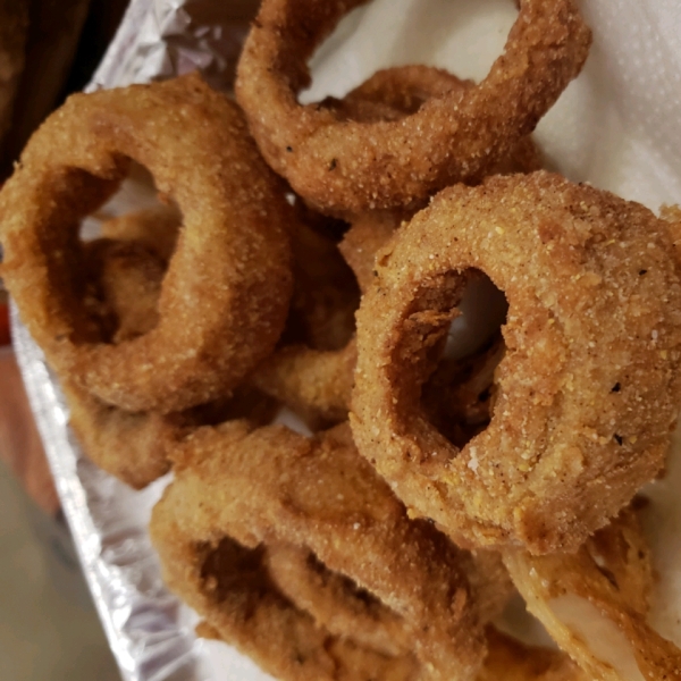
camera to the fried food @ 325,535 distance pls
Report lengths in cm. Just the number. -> 21.7
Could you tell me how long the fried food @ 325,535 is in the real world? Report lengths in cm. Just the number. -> 7.5
